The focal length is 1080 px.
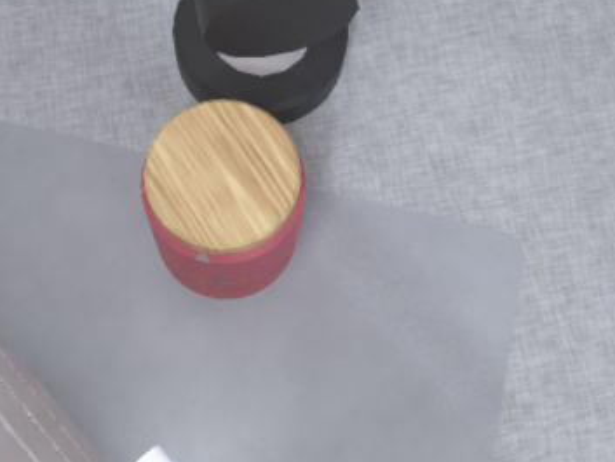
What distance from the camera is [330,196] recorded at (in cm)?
67.1

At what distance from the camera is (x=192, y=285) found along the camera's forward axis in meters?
0.626

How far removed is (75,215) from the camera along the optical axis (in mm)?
660

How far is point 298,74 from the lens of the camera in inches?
25.72

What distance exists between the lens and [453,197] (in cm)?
67.6

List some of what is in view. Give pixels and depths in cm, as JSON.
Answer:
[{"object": "jar", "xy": [223, 197], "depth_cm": 54.0}]

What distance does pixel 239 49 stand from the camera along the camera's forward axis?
0.574m
